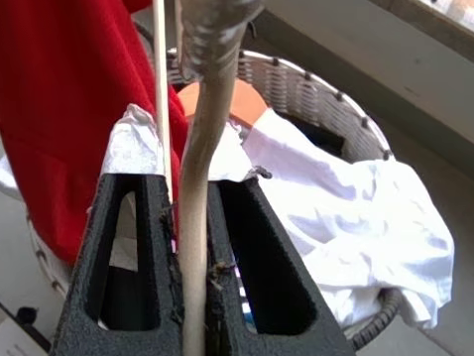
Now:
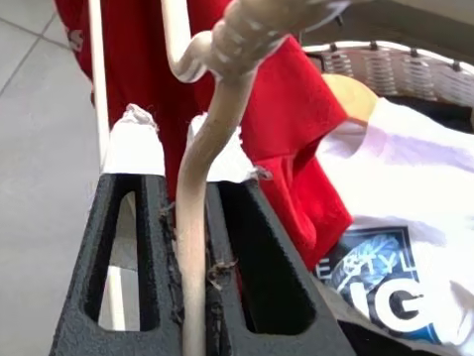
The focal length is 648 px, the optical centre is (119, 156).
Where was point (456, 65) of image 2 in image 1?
[339, 96]
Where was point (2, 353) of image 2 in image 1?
out of view
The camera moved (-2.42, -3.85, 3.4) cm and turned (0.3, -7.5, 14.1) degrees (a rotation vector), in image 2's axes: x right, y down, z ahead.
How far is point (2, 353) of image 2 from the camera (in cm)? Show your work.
Same point in image 1: out of view, so can't triangulate
Depth by eye: about 104.4 cm
